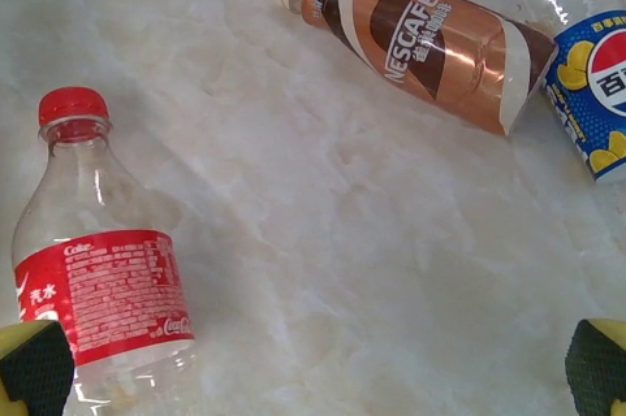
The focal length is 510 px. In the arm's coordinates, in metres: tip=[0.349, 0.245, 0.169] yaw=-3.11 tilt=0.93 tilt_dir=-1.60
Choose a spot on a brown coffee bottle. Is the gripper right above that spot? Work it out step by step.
Brown coffee bottle: pixel (423, 43)
Where the gripper would land: (290, 389)
Error right in the image ~ 0.061 m
Error up in the image ~ 0.155 m
Image right, in the arm's axes = (cos(yaw), sin(yaw)) = (cos(-3.11), sin(-3.11)) = (-1.000, -0.032)
Image up, in the arm's axes = (-sin(yaw), cos(yaw)) = (0.032, -1.000)
Move = error right * image right + error up * image up = 0.061 * (-1.000, -0.032) + 0.155 * (0.032, -1.000) = (-0.056, -0.157) m
Goal = tip + move = (0.349, 0.245) + (-0.056, -0.157) = (0.293, 0.088) m
Length of the move = sqrt((-0.056)**2 + (-0.157)**2) = 0.167 m
Lined up (within 0.02 m)? 0.167 >= 0.02, so no
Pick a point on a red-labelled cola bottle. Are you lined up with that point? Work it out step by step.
Red-labelled cola bottle: pixel (98, 290)
Where the gripper would land: (290, 389)
Error right in the image ~ -0.073 m
Error up in the image ~ 0.029 m
Image right, in the arm's axes = (cos(yaw), sin(yaw)) = (cos(-3.11), sin(-3.11)) = (-1.000, -0.032)
Image up, in the arm's axes = (-sin(yaw), cos(yaw)) = (0.032, -1.000)
Move = error right * image right + error up * image up = -0.073 * (-1.000, -0.032) + 0.029 * (0.032, -1.000) = (0.074, -0.027) m
Goal = tip + move = (0.349, 0.245) + (0.074, -0.027) = (0.423, 0.218) m
Length of the move = sqrt(0.074**2 + (-0.027)**2) = 0.079 m
Lined up (within 0.02 m)? 0.079 >= 0.02, so no
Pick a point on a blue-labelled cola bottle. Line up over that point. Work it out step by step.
Blue-labelled cola bottle: pixel (612, 95)
Where the gripper would land: (290, 389)
Error right in the image ~ 0.155 m
Error up in the image ~ 0.130 m
Image right, in the arm's axes = (cos(yaw), sin(yaw)) = (cos(-3.11), sin(-3.11)) = (-1.000, -0.032)
Image up, in the arm's axes = (-sin(yaw), cos(yaw)) = (0.032, -1.000)
Move = error right * image right + error up * image up = 0.155 * (-1.000, -0.032) + 0.130 * (0.032, -1.000) = (-0.151, -0.135) m
Goal = tip + move = (0.349, 0.245) + (-0.151, -0.135) = (0.198, 0.110) m
Length of the move = sqrt((-0.151)**2 + (-0.135)**2) = 0.203 m
Lined up before moving (within 0.02 m)? 0.203 >= 0.02, so no
